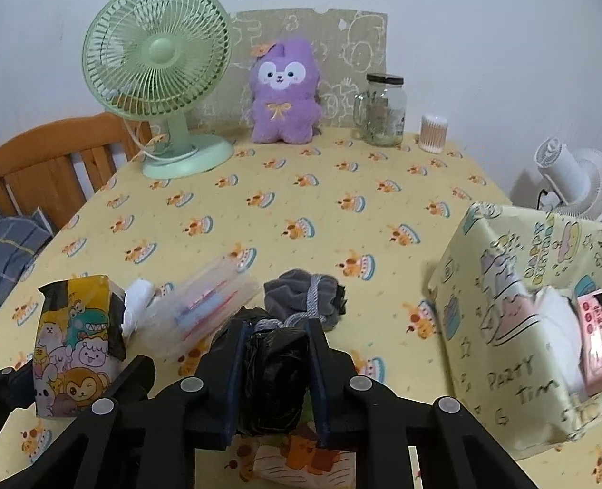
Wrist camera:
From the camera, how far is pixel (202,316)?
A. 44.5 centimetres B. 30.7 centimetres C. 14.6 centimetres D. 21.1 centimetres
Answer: D
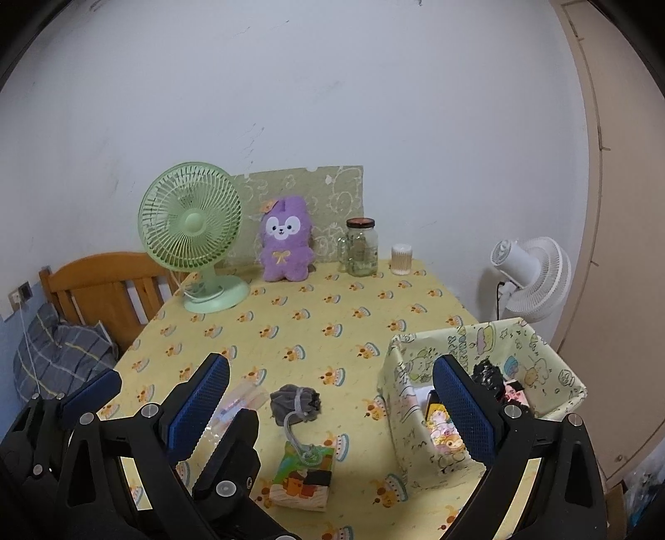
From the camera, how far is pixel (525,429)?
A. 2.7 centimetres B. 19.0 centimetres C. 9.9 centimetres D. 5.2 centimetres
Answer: D
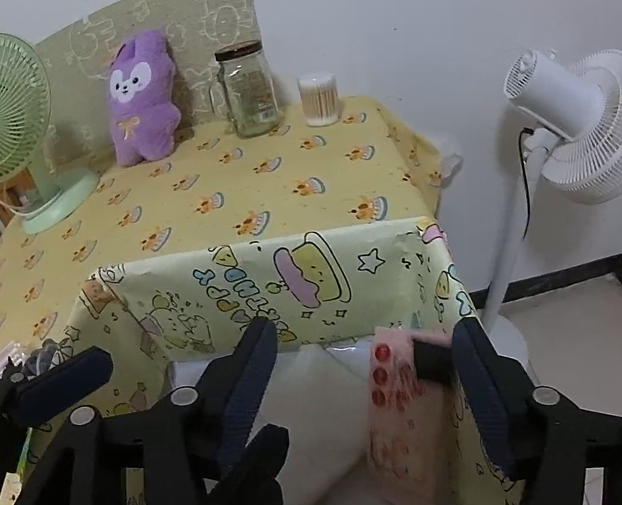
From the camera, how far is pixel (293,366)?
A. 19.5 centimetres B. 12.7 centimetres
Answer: A
